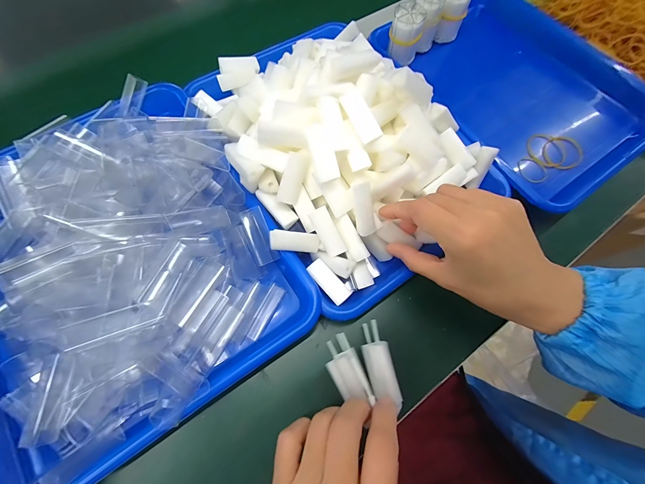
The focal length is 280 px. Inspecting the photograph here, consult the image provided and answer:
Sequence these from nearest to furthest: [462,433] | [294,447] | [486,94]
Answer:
[294,447] → [462,433] → [486,94]

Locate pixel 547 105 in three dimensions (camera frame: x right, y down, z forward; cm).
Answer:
(30.4, -18.5, 38.2)

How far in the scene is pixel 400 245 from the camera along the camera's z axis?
26.0cm

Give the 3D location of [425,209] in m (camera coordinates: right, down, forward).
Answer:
(0.081, -0.026, 0.220)

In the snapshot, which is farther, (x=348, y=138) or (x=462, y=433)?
(x=462, y=433)

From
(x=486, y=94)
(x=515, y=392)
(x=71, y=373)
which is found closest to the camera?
(x=71, y=373)

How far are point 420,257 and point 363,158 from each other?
102 mm

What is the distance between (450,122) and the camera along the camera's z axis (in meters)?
0.29

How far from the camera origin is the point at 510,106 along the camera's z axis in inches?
14.87

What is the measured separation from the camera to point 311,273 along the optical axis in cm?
26.4

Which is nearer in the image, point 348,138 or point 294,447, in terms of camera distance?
point 294,447

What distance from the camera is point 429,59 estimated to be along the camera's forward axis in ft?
1.32

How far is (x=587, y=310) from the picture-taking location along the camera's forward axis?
19.9 centimetres

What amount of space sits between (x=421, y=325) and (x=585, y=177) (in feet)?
0.97

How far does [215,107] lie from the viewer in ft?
1.03

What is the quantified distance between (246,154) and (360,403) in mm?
222

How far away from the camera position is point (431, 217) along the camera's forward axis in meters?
0.22

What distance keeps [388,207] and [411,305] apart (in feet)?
0.41

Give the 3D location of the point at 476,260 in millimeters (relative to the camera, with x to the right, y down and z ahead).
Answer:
(110, 13, 202)

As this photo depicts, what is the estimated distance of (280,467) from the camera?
0.19m

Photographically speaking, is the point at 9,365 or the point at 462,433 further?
the point at 462,433

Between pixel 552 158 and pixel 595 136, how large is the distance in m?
0.08

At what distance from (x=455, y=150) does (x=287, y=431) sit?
0.29 meters
